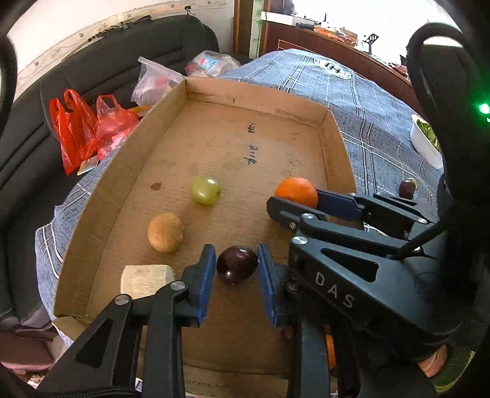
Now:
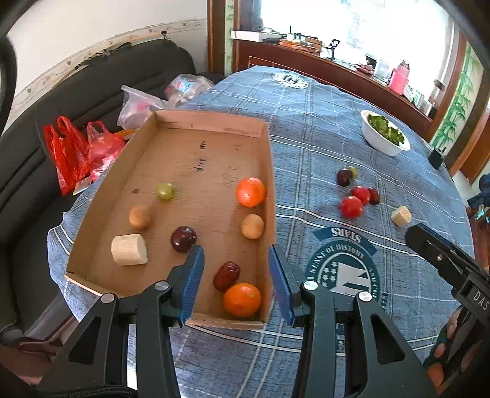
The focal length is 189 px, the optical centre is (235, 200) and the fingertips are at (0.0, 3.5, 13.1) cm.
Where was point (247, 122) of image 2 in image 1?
[305, 105]
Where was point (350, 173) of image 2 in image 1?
[413, 186]
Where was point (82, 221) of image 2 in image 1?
[75, 229]
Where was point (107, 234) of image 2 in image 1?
[114, 253]
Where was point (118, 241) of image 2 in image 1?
[132, 277]
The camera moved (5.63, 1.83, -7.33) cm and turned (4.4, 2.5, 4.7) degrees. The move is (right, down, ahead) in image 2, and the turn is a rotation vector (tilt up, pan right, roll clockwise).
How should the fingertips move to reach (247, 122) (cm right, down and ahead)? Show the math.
Match in image 1: (305, 105)
Lens distortion: too large to triangulate
Depth by eye ≈ 30.7 cm
Right of the camera ≈ 2.1 cm
Down from the camera ≈ -13.4 cm
Offset = (right, down, depth) − fingertips = (2.1, -13.4, 30.7) − (0.0, 3.5, 13.1) = (2.1, -16.9, 17.6) cm
Between the fingers? no
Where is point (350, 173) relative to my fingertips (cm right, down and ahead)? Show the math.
Match in image 1: (413, 186)
Lens distortion: too large to triangulate
Depth by eye ≈ 26.3 cm
Right of the camera ≈ 18.6 cm
Down from the camera ≈ -4.4 cm
Offset = (right, down, depth) − fingertips = (18.6, -4.4, 26.3) − (0.0, 3.5, 13.1) = (18.6, -7.9, 13.2) cm
Between the fingers? no
